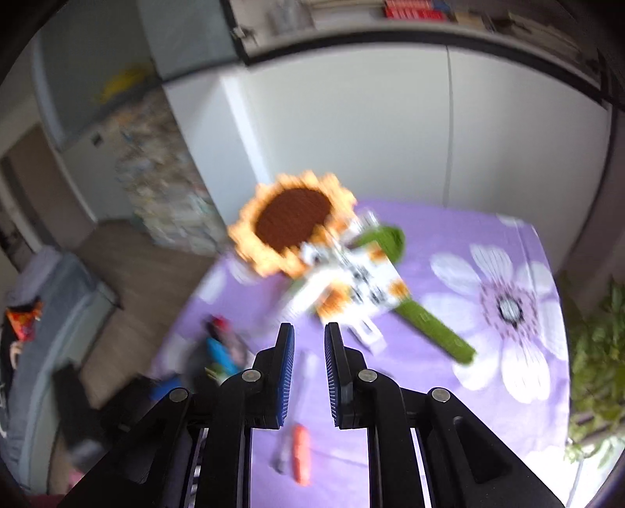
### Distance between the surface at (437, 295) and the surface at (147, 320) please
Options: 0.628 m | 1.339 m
1.339 m

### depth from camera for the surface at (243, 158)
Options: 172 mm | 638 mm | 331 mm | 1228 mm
638 mm

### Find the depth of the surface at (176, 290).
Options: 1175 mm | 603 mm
1175 mm

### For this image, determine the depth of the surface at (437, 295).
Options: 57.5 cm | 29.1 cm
29.1 cm

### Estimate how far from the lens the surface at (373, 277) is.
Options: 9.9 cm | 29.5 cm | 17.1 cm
29.5 cm

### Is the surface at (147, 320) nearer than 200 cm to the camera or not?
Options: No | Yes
Yes

